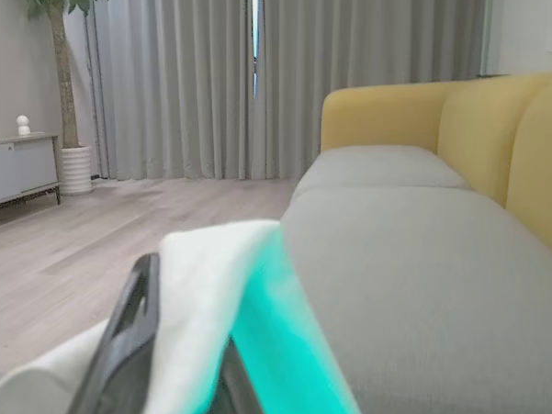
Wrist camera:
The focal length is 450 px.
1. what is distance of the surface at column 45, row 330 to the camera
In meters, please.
~1.232 meters.
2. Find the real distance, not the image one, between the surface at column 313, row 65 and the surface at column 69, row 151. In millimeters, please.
~1890 millimeters.
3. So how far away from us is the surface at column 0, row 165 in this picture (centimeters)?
~231.1 centimeters.
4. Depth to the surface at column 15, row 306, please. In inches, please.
~54.5 inches.
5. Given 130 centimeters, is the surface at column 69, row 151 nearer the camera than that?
No.
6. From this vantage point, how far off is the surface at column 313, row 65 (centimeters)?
~351.1 centimeters.
